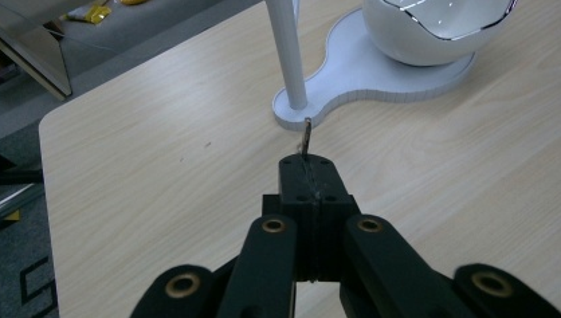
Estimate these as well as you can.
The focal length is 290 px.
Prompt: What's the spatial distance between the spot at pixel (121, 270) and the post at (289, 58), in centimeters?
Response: about 24.8cm

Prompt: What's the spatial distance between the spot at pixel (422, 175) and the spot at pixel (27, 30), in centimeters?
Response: about 155.5cm

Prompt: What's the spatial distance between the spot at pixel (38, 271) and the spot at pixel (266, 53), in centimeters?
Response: about 107.3cm

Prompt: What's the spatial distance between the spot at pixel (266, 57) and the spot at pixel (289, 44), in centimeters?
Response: about 15.2cm

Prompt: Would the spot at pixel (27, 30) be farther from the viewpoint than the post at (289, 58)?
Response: yes

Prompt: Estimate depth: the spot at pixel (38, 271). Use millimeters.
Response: about 943mm

